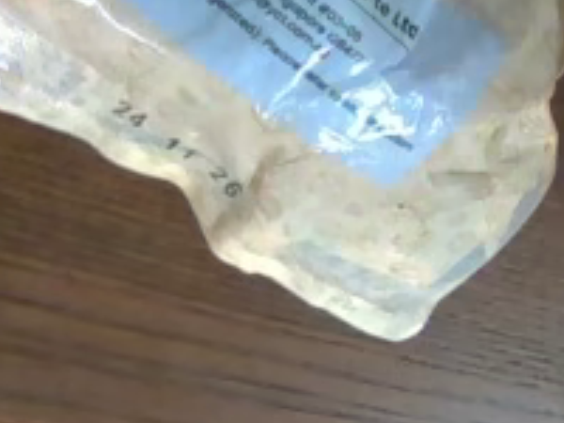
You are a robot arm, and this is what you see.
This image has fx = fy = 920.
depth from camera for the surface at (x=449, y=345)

Maybe 201 mm.

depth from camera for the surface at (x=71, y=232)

Maybe 193 mm.

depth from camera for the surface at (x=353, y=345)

Maybe 201 mm.

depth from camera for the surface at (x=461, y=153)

Maybe 159 mm.

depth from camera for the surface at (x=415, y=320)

Maybe 193 mm.

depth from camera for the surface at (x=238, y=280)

Maybe 196 mm.

